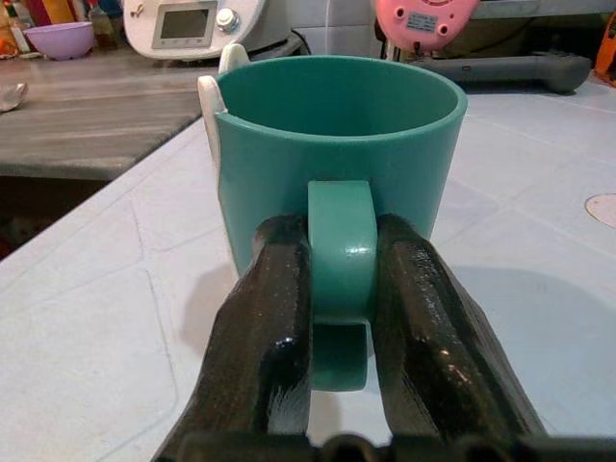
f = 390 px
Operator: How distant is the point at 64,241 from the point at 72,332?
Options: 4.5 cm | 9.5 cm
Robot: 9.5 cm
Operator: What's the distance to the point at 333,68 from the camera position?
Options: 5.8 cm | 9.6 cm | 15.8 cm
Robot: 15.8 cm
Operator: The point at 489,166 vs the point at 72,332, which is nearer the lens?
Options: the point at 489,166 | the point at 72,332
Robot: the point at 72,332
Operator: Quick one: depth of the point at 97,365?
Options: 9.0 cm | 17.2 cm
Robot: 17.2 cm
Operator: Which of the two, the point at 269,77 or the point at 64,241, is further from the camera?
Options: the point at 64,241 | the point at 269,77
Robot: the point at 64,241
Operator: Distance from the point at 97,365 to the point at 333,68?
Options: 7.5 cm | 16.3 cm
Robot: 16.3 cm
Operator: Quick one: depth of the point at 591,332?
Options: 16.8 cm | 24.5 cm
Robot: 16.8 cm
